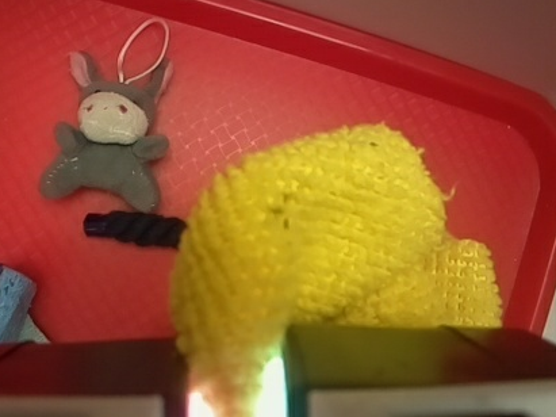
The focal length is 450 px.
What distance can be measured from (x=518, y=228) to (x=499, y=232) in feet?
0.05

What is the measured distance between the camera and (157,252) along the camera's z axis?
0.25 m

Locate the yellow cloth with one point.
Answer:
(329,233)

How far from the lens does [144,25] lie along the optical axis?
23.9 cm

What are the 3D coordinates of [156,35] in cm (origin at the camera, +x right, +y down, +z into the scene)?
(-6.7, -9.7, 24.2)

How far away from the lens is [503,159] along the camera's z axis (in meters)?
0.29

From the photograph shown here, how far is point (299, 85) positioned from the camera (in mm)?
260

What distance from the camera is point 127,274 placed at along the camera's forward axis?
0.810ft

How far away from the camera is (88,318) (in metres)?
0.24

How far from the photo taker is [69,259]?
0.24 metres

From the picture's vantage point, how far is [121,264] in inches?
9.68

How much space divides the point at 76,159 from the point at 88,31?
0.240 feet

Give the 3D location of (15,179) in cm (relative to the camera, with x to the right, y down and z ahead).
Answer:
(-14.4, -1.6, 22.8)

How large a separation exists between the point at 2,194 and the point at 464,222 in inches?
10.84

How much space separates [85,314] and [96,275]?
0.078 ft
